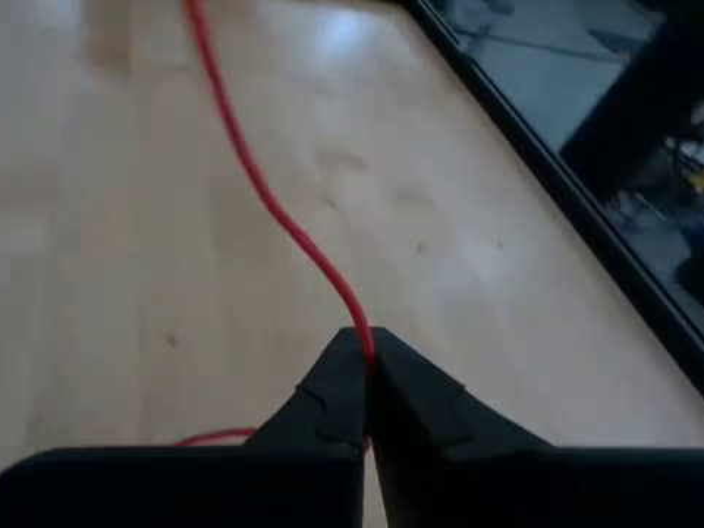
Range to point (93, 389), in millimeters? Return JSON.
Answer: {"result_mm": 199}
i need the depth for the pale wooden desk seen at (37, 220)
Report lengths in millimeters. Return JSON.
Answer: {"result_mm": 244}
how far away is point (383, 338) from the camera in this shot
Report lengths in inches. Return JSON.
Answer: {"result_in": 3.9}
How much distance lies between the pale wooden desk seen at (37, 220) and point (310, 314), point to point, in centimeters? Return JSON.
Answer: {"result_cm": 15.6}
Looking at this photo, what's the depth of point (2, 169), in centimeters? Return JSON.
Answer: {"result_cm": 25.7}
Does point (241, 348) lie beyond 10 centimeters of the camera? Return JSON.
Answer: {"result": true}
